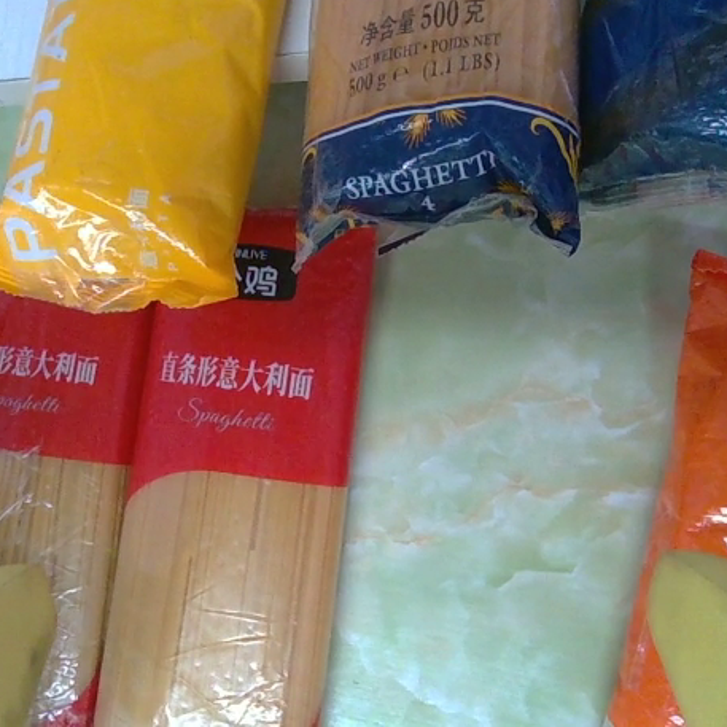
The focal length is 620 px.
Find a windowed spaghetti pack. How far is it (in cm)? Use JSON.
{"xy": [441, 110], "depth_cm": 15.0}
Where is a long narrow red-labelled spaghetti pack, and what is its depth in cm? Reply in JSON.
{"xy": [229, 551], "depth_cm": 22.1}
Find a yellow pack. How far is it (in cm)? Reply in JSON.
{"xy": [134, 158], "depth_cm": 17.4}
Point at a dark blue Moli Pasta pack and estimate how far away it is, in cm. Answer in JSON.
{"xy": [713, 59], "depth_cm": 13.6}
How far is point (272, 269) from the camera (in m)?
0.232
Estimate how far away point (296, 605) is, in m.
0.220
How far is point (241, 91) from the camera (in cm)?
18.7
